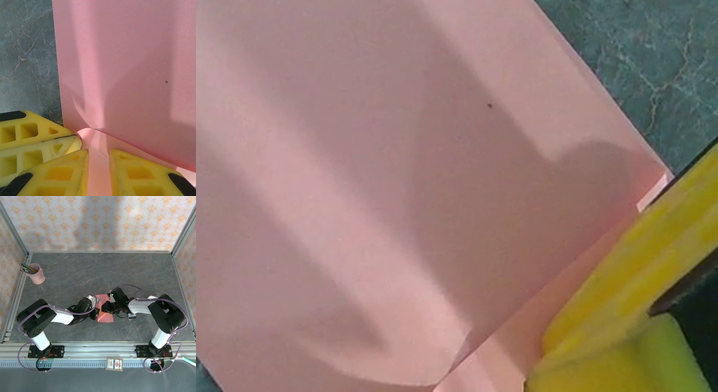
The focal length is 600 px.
**distance camera the point at 247,91
Use inches. Roughly is fine.**
4 inches.

**Which of these two is further from the camera: the point at 606,188, the point at 544,339?**
The point at 606,188.

**Depth ordering question: the point at 292,316 in front of the point at 626,220 relative to the camera? Answer yes or no.**
Yes.

**Let me check the distance from the sheet at 295,132 to the point at 515,115. Use inches. Roughly is fine.**
2 inches.

**Where along the depth axis is the sheet at 295,132, counting from the camera? Use inches. Roughly is fine.**
4 inches.

**Camera distance of the point at 515,115? Use inches. Roughly is fine.**
5 inches.

**Report the depth value at the point at 606,191. Use inches. Roughly is fine.**
5 inches.

**What is the Euclidean distance between the point at 247,91 and the point at 606,188? Use inches. Roughly is fine.**
3 inches.

